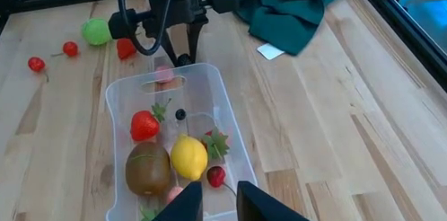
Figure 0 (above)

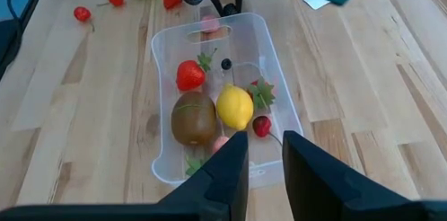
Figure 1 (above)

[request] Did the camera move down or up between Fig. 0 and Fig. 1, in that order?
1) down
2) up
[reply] 1
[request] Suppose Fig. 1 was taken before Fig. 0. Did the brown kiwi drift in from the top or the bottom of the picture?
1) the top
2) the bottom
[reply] 1
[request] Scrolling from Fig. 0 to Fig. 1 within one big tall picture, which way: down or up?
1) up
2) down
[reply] 2
